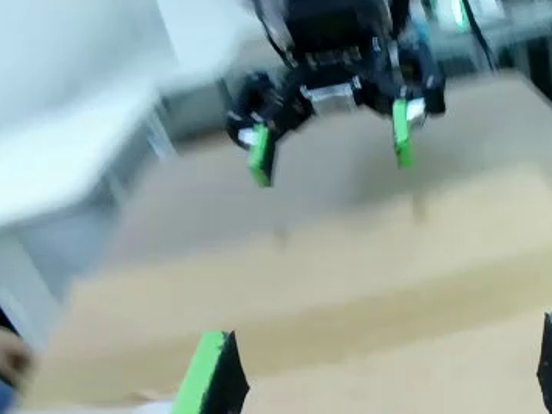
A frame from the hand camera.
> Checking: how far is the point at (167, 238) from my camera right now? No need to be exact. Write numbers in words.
Sixty-five centimetres.
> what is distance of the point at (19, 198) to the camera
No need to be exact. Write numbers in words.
Ninety-four centimetres.
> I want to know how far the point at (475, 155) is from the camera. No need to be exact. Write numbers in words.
Fifty-nine centimetres.
